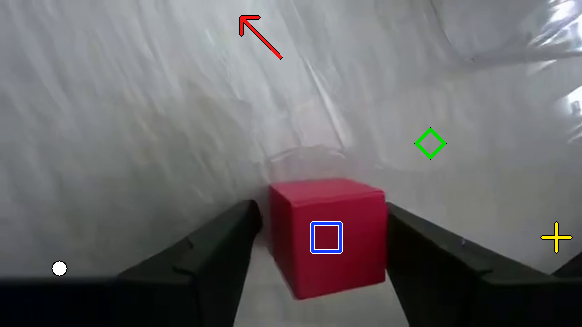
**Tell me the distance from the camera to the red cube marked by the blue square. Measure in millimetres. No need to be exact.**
about 86 mm

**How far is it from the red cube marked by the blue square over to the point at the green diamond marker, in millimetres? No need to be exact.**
about 60 mm

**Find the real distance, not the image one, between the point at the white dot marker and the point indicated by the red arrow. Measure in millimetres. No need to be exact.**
about 94 mm

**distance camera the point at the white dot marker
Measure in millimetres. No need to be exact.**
about 88 mm

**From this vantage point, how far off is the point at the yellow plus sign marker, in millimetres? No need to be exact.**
about 137 mm

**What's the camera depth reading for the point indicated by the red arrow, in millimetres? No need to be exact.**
about 92 mm

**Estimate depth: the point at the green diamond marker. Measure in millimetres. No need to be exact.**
about 114 mm

